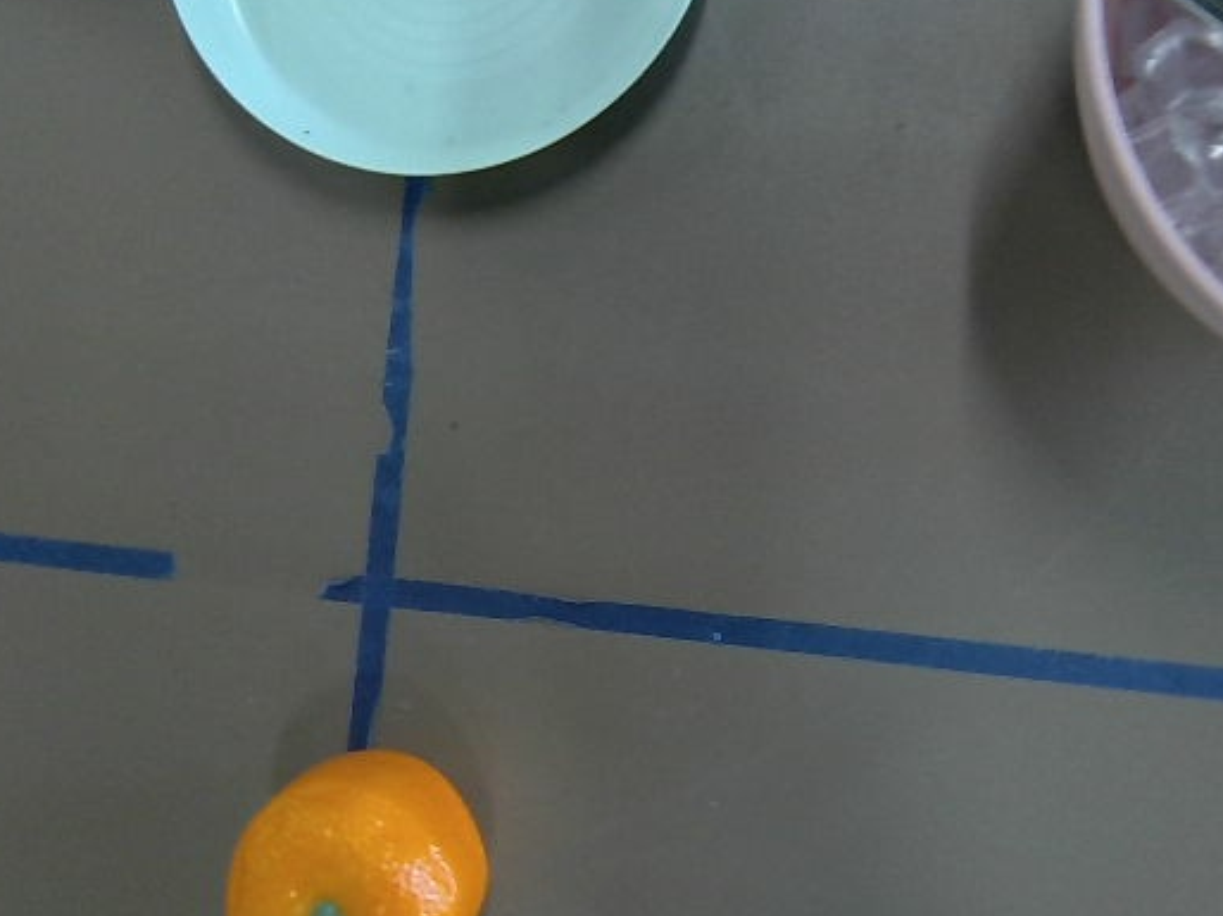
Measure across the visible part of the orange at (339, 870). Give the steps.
Actual span ≈ 7.4 cm
Endpoints: (231, 870), (486, 870)
Span in pixels = 486 − 231 = 255 px
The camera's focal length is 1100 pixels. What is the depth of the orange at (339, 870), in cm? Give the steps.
Depth = focal length × actual span ÷ span in pixels = 1100 × 7.4 ÷ 255 = 31.9 cm
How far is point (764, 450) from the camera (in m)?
0.35
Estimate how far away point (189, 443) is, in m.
0.37
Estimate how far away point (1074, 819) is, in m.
0.34
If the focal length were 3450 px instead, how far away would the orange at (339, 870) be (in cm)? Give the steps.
Depth = focal length × actual span ÷ span in pixels = 3450 × 7.4 ÷ 255 = 100.1 cm
